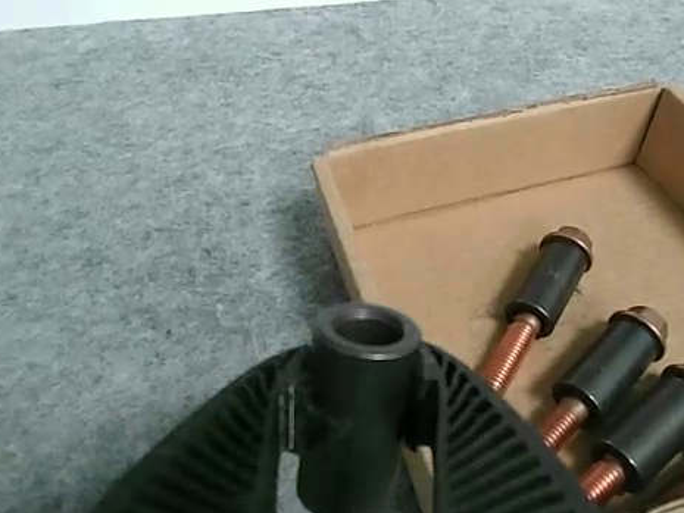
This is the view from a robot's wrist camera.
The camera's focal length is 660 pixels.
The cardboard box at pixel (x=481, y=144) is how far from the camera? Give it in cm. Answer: 26 cm
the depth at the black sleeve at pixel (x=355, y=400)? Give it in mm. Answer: 108 mm
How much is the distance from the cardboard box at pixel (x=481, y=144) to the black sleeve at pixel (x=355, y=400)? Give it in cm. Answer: 17 cm
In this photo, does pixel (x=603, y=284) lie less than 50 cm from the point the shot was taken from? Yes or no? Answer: Yes
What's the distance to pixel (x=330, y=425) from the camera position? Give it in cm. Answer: 11 cm
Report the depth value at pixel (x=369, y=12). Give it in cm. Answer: 41 cm
